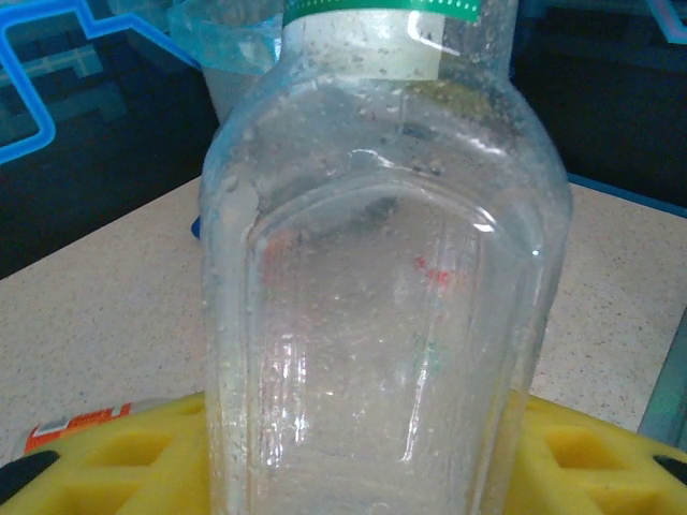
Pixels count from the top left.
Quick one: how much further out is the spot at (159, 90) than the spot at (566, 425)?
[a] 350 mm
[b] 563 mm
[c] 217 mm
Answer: [b]
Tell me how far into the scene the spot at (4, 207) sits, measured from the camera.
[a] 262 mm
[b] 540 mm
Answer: [b]
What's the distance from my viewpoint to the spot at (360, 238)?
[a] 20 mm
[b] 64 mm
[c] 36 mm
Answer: [b]
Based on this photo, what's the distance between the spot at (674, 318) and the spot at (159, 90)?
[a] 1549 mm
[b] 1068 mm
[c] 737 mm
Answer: [c]
